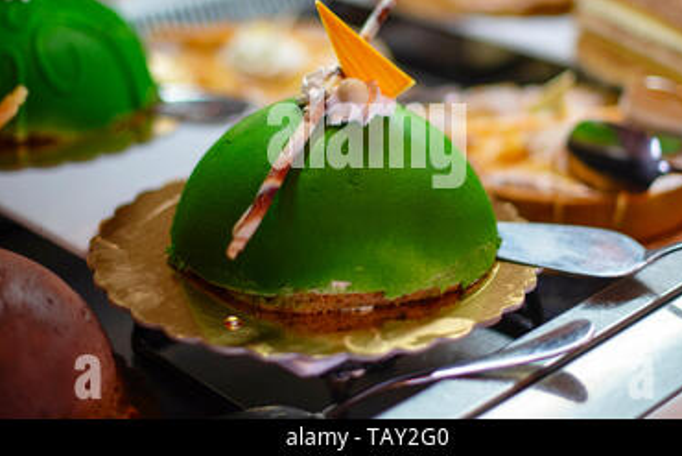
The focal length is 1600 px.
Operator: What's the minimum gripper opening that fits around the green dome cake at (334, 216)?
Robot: The real width of the green dome cake at (334, 216) is roughly 17.1 cm.
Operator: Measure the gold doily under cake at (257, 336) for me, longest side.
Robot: The longest measurement of the gold doily under cake at (257, 336) is around 23.0 cm.
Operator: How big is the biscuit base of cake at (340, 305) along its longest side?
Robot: The object referred to as the biscuit base of cake at (340, 305) is roughly 16.1 cm long.
